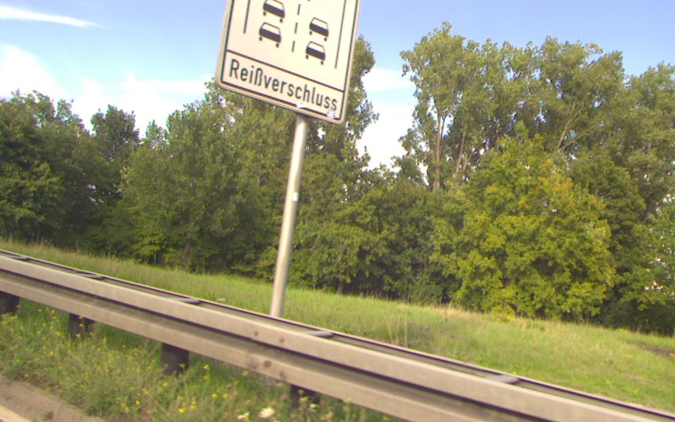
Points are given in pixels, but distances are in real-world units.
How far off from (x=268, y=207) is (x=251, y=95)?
50.4 meters

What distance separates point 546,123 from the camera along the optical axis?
2905 inches

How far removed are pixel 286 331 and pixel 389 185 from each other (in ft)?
130

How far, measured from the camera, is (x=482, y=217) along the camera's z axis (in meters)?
42.8

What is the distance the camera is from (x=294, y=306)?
11.0 m

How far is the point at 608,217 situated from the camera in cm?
5199

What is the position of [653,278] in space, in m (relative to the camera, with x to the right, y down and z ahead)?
(23.63, 4.86, 44.44)

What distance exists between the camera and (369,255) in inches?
1843

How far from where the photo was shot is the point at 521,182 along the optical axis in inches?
1649

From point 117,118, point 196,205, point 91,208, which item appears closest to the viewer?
point 196,205

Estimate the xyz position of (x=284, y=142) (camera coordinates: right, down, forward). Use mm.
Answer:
(-4854, -6185, 59919)

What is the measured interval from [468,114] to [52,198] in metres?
38.8

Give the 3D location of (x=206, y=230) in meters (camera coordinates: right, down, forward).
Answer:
(-10.89, 1.64, 54.56)

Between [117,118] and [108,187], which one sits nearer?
[108,187]

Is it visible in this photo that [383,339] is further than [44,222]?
No

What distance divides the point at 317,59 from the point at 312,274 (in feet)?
150

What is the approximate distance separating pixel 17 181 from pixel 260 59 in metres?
40.5

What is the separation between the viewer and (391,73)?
18.4ft

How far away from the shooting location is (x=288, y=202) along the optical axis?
56086 millimetres

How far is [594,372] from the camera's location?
27.0ft

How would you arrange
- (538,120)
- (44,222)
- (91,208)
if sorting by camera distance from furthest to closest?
(538,120) → (91,208) → (44,222)

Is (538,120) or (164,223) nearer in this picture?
(164,223)

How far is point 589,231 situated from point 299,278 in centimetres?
2303
